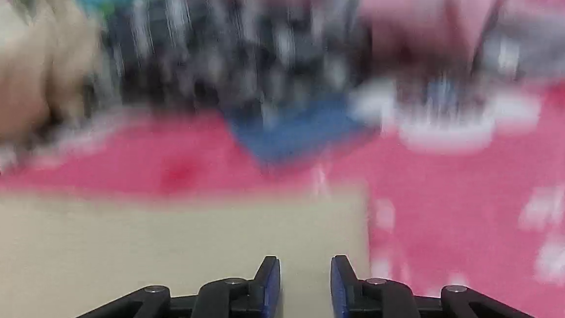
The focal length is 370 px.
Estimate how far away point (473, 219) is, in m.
0.231
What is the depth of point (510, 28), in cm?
42.6
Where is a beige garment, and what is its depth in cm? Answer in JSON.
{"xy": [15, 267], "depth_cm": 22.2}
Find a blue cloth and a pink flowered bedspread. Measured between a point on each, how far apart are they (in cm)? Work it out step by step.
Blue cloth: pixel (300, 132), depth ≈ 39.9 cm
Pink flowered bedspread: pixel (560, 203), depth ≈ 22.6 cm
Offset in the image plane ≈ 20.8 cm
Depth offset = 39.9 − 22.6 = 17.3 cm
Total distance = √(offset in the image plane² + depth offset²) = √(20.8² + 17.3²) = 27.1 cm
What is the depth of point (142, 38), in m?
0.469
